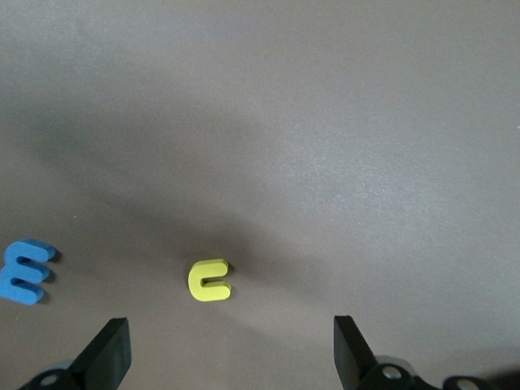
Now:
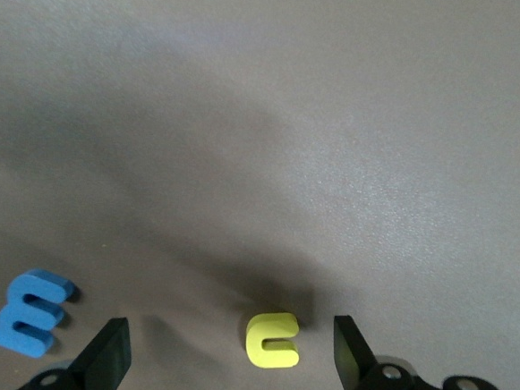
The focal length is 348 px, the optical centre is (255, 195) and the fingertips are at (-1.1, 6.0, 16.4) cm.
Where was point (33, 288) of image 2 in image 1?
[24, 252]
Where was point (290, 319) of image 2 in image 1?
[222, 263]
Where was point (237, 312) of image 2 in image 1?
[183, 260]
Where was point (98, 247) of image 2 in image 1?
[71, 218]
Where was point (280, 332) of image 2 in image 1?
[214, 272]
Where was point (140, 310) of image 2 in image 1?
[108, 265]
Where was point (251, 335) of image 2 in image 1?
[192, 276]
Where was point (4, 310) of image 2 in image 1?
[3, 270]
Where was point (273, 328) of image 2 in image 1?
[208, 270]
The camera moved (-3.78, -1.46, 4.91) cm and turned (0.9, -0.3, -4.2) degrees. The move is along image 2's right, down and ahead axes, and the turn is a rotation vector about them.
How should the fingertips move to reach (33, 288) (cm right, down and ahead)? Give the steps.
Same point in image 1: (24, 252)
Lens distortion: small
With the camera's turn undone = (24, 252) rotated by (-0.9, 0.3, 4.2) degrees = (22, 240)
Shift in y = 240 - 288 = -48 px
Pixels from centre = 240 - 195 = 45 px
Depth = (focal length · move down - pixels from centre · move ahead) / shift = (348 · (-1.46) - 45 · 4.91) / (-48) = (-508.08 - 220.95) / (-48) = -729.03 / (-48) = 15.2 cm
Right of the camera = (x - centre x) · depth / focal length = (33 - 255) · 15.2 / 348 = -9.7 cm
Down from the camera = (y - centre y) · depth / focal length = (288 - 195) · 15.2 / 348 = 4.1 cm
Offset = (right, down, depth) - fingertips = (-9.7, 4.1, 15.2) - (-1.1, 6.0, 16.4) = (-8.6, -1.9, -1.2) cm
Between the fingers? no
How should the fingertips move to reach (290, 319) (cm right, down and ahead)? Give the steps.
Same point in image 1: (222, 263)
Lens distortion: small
With the camera's turn undone = (222, 263) rotated by (-0.9, 0.3, 4.2) degrees = (219, 266)
Shift in x = 219 - 290 = -71 px
Pixels from centre = 219 - 255 = -36 px
Depth = (focal length · move right - pixels from centre · move ahead) / shift = (348 · (-3.78) - (-36) · 4.91) / (-71) = (-1315.44 - (-176.76)) / (-71) = -1138.68 / (-71) = 16.0 cm
Right of the camera = (x - centre x) · depth / focal length = (290 - 255) · 16.0 / 348 = 1.6 cm
Down from the camera = (y - centre y) · depth / focal length = (319 - 195) · 16.0 / 348 = 5.7 cm
Offset = (right, down, depth) - fingertips = (1.6, 5.7, 16.0) - (-1.1, 6.0, 16.4) = (2.7, -0.3, -0.4) cm
Between the fingers? maybe
